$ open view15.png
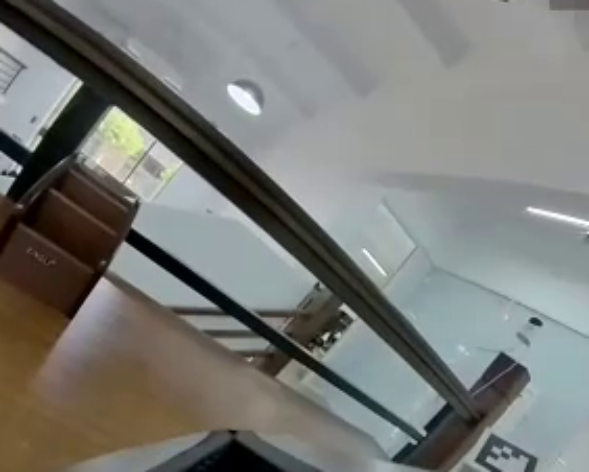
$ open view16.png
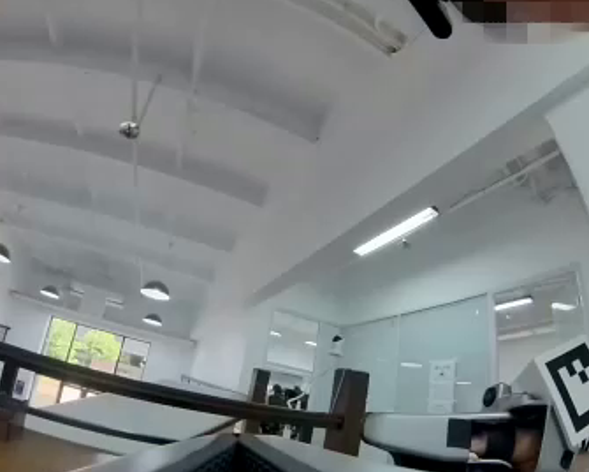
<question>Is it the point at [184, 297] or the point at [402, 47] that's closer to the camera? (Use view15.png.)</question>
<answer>the point at [184, 297]</answer>
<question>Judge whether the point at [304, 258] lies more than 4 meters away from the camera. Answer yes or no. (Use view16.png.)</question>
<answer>no</answer>
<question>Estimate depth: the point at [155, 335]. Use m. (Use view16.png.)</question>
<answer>6.22 meters</answer>
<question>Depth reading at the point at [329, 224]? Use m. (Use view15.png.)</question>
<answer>3.50 meters</answer>
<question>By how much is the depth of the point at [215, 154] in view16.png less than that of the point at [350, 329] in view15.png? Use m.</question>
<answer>0.84 meters</answer>
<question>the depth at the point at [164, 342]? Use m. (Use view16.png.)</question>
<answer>6.37 meters</answer>
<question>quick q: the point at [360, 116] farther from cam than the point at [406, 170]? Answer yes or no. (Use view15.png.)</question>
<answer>yes</answer>
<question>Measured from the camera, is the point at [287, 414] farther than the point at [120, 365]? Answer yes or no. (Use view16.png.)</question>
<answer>no</answer>
